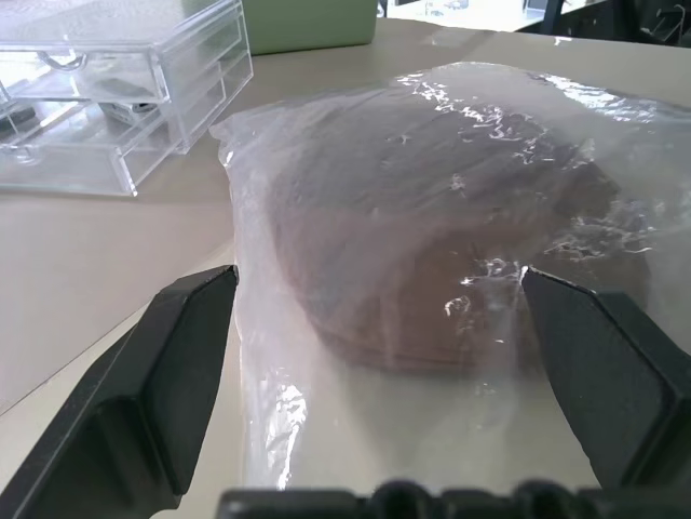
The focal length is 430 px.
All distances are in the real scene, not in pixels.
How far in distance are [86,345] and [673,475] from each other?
0.20 meters

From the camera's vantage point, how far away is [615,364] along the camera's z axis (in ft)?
0.23

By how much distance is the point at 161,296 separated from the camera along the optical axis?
0.08 m

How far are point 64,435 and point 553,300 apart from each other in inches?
3.54

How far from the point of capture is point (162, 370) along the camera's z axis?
0.06m

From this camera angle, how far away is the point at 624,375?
6.9 cm

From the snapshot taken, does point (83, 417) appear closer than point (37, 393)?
Yes

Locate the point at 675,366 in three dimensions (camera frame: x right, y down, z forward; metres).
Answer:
(0.049, 0.015, 0.063)

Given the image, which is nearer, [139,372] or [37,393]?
[139,372]

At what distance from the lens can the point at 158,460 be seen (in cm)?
6.6

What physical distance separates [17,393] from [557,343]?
0.20 meters

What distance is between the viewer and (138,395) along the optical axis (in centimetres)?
6.0

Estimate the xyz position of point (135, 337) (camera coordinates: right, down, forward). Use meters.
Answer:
(-0.034, 0.012, 0.067)

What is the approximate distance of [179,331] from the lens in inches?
2.73

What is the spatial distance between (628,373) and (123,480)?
0.08 metres

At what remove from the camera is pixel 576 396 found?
81 mm

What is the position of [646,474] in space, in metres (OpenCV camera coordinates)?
(0.047, 0.033, 0.066)

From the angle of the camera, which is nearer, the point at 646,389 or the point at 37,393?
the point at 646,389

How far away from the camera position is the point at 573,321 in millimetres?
83
